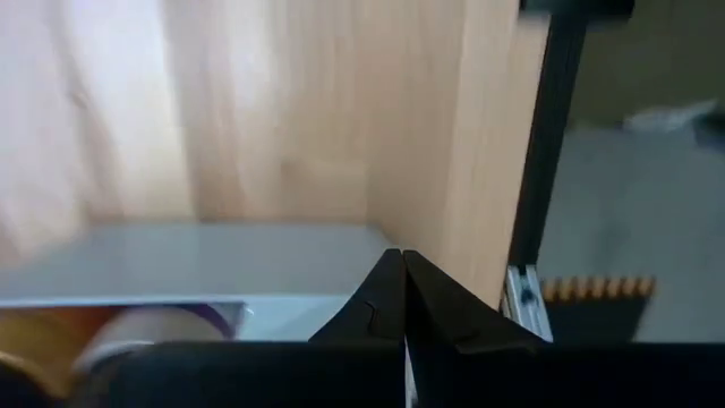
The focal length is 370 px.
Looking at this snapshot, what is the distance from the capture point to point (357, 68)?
0.18m

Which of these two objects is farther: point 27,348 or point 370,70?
point 370,70

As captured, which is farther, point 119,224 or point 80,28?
point 119,224

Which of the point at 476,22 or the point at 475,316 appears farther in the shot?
the point at 476,22

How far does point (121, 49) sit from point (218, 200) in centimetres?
8.1

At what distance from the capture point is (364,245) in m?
0.18

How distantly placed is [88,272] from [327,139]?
118 mm

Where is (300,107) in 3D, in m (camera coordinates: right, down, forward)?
(-0.032, -0.050, 0.182)

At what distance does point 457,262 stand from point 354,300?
16.5cm

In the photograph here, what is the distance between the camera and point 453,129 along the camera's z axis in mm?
195

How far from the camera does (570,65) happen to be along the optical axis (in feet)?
0.61

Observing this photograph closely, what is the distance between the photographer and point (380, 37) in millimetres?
174

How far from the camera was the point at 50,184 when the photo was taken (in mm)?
183

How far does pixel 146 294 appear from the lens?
5.11 inches

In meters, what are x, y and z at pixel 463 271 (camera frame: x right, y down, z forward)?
(0.062, 0.040, 0.229)

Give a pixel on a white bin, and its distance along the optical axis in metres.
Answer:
(204, 255), 0.163 metres

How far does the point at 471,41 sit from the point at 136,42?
0.16 meters

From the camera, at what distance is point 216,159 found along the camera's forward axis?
18.8 centimetres
